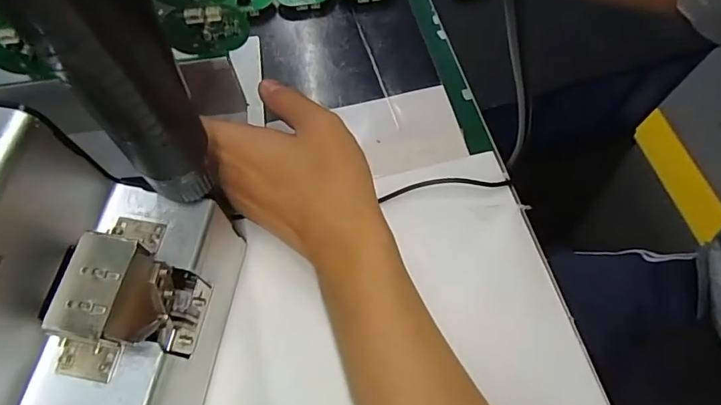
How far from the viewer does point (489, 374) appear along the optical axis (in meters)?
0.27

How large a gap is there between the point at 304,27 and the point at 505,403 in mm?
319

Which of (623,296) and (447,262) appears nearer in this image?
(447,262)

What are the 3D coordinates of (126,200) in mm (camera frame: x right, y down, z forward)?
(-122, -1, 232)

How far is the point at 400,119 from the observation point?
13.66 inches

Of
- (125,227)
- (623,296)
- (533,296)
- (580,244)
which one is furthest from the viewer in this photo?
(580,244)

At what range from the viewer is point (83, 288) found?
0.622 ft

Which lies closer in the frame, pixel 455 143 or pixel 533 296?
pixel 533 296

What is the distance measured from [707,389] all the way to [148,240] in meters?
0.38

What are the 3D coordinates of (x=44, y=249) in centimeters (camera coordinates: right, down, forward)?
(-15.2, 2.2, 21.2)

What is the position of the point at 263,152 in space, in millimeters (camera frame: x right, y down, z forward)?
(-53, -28, 247)

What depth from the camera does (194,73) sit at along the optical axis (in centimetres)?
30.0

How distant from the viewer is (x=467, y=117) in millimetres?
346

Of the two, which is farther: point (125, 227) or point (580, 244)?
point (580, 244)

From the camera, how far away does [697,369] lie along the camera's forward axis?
0.35 metres

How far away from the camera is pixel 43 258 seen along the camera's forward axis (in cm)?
21.2

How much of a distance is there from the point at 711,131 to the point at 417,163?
1082 mm

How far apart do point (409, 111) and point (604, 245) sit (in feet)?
2.60

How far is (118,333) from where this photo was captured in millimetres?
192

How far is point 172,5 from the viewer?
261 millimetres

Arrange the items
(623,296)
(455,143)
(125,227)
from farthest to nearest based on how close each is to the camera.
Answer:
1. (623,296)
2. (455,143)
3. (125,227)

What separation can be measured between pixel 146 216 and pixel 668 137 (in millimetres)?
1189

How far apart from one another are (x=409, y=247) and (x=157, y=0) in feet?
0.71
